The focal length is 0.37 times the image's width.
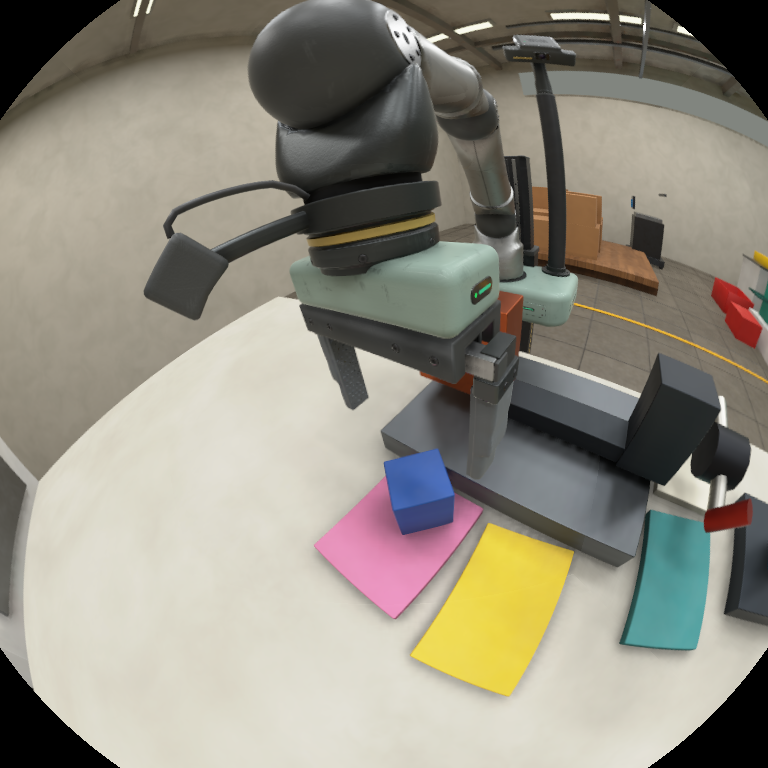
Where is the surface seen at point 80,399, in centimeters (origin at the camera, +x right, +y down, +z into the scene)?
(-389.3, 19.9, 207.3)

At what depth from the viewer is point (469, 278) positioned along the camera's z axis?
3.65 inches

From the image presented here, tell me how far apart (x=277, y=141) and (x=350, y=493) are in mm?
372

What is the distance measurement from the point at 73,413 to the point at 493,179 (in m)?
4.592

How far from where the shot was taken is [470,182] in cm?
44.5

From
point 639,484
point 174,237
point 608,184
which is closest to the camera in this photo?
point 174,237

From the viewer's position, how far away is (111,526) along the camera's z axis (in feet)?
1.064

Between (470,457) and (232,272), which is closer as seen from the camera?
(470,457)

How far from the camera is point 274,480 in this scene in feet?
1.279

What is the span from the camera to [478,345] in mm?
114

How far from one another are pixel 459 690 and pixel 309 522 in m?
0.273

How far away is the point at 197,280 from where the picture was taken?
0.238ft

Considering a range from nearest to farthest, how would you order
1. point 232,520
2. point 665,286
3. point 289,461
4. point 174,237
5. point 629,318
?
point 174,237
point 232,520
point 289,461
point 629,318
point 665,286

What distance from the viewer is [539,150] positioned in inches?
171.34

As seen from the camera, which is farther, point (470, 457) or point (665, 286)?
point (665, 286)

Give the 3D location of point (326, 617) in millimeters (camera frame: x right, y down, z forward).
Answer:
(-62, 254, 227)

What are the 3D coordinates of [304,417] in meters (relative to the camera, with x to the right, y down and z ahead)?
(-0.144, 0.061, 0.492)

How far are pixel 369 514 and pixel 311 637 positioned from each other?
167 mm

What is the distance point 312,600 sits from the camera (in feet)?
0.800

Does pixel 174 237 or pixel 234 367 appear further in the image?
pixel 234 367

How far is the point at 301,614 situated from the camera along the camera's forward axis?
230 millimetres

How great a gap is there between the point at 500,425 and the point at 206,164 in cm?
436.6

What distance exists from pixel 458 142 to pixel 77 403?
4456 mm
